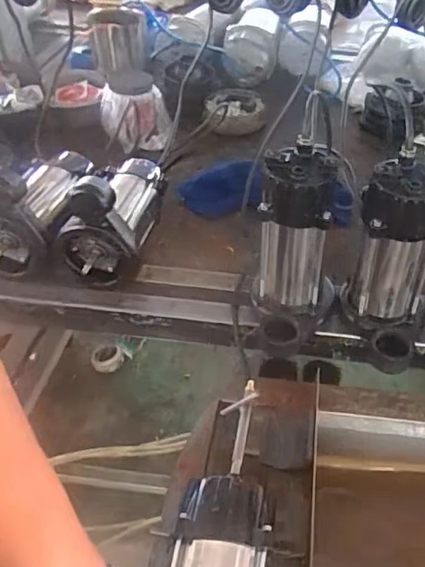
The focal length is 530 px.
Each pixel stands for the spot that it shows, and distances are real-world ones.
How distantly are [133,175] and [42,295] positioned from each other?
234 millimetres

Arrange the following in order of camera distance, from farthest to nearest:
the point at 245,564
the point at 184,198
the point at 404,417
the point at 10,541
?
1. the point at 184,198
2. the point at 404,417
3. the point at 245,564
4. the point at 10,541

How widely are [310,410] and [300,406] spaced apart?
0.062 feet

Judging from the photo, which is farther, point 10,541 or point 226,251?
point 226,251

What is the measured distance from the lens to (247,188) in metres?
0.927

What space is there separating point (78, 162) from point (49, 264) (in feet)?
0.647

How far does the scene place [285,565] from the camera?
0.521 metres

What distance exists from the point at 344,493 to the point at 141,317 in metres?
0.365

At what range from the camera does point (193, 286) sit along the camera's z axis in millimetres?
804

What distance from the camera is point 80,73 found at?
1177mm

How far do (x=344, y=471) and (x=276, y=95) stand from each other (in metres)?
0.887

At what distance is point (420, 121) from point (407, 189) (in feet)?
2.118

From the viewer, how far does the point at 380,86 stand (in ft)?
3.616

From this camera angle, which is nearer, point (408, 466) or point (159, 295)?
point (408, 466)

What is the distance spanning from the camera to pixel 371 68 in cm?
114.2

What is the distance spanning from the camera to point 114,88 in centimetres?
108.3

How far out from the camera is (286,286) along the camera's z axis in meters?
0.710

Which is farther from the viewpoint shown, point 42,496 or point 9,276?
point 9,276

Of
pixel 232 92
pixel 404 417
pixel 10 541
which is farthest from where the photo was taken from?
pixel 232 92

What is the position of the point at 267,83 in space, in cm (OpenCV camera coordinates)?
(13.9, -47.7, 124.2)

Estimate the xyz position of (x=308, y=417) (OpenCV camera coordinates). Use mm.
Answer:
(116, 154, 610)

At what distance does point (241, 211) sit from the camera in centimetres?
92.7

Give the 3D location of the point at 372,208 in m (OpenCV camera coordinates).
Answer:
(0.186, -0.088, 0.586)
